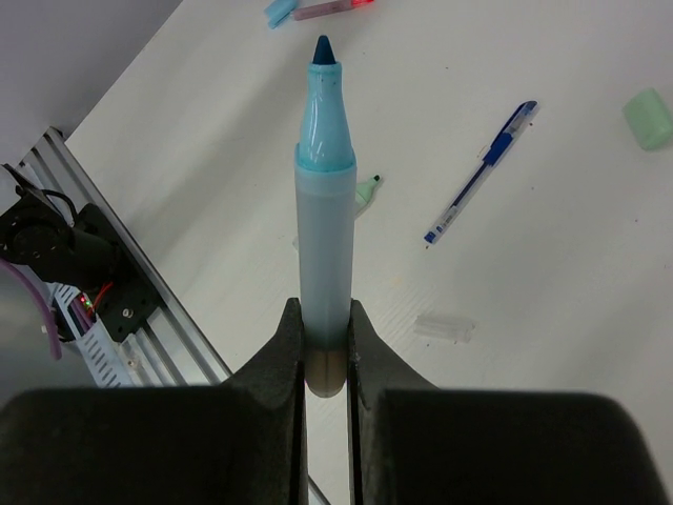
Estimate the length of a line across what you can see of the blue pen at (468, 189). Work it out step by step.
True span ~ 15.0 cm
Edges: (430, 243), (533, 101)
Span in the image = sqrt((533 - 430)**2 + (243 - 101)**2) = 175 px
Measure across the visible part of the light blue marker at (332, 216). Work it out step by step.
True span ~ 1.3 cm
Edges: (298, 216), (353, 216)
Span in the image = 353 - 298 = 55 px
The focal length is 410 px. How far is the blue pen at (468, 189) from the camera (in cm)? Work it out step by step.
Distance from the camera = focal length * true span / span in the image = 410 * 15.0 / 175 = 35.1 cm
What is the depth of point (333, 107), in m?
0.08
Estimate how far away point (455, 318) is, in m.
0.33
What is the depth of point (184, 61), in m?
0.56
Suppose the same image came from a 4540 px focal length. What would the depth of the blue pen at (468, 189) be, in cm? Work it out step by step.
Distance from the camera = focal length * true span / span in the image = 4540 * 15.0 / 175 = 389.1 cm
